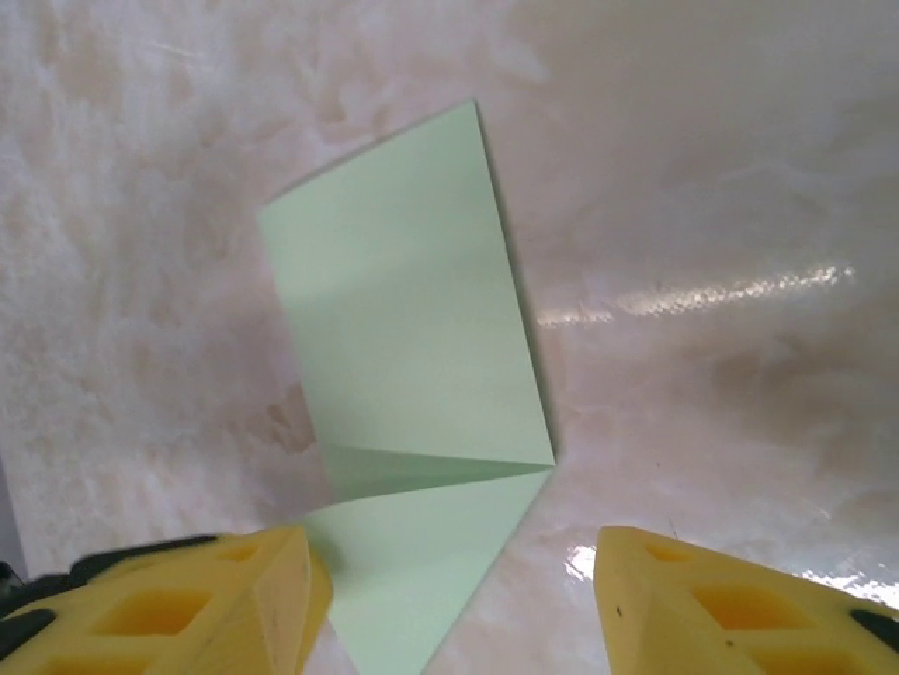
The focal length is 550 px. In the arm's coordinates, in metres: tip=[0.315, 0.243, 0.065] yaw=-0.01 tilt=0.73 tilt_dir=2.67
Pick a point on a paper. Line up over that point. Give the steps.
Paper: pixel (388, 256)
Where the gripper would land: (593, 460)
Offset right in the image ~ -0.067 m
Offset up in the image ~ 0.050 m
Image right, in the arm's axes = (cos(yaw), sin(yaw)) = (cos(-0.01), sin(-0.01)) = (1.000, -0.010)
Image up, in the arm's axes = (-sin(yaw), cos(yaw)) = (0.010, 1.000)
Move = offset right * image right + offset up * image up = -0.067 * (1.000, -0.010) + 0.050 * (0.010, 1.000) = (-0.067, 0.051) m
Goal = tip + move = (0.315, 0.243) + (-0.067, 0.051) = (0.248, 0.294) m
Length of the move = sqrt((-0.067)**2 + 0.051**2) = 0.084 m
Lined up already (within 0.02 m)? 0.084 >= 0.02, so no
